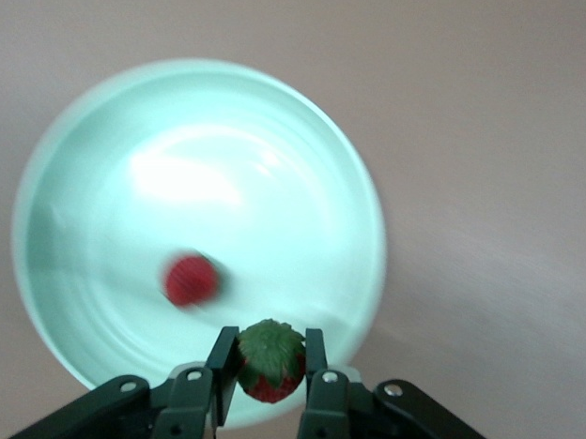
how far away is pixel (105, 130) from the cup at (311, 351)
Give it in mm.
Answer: This photo doesn't show any cup.
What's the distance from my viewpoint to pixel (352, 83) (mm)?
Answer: Roughly 224 mm from the viewpoint.
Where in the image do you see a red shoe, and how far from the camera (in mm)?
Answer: The camera can't see the red shoe from here.
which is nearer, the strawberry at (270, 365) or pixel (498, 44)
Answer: The strawberry at (270, 365) is closer to the camera.
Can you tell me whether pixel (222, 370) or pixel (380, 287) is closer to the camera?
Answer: Pixel (222, 370).
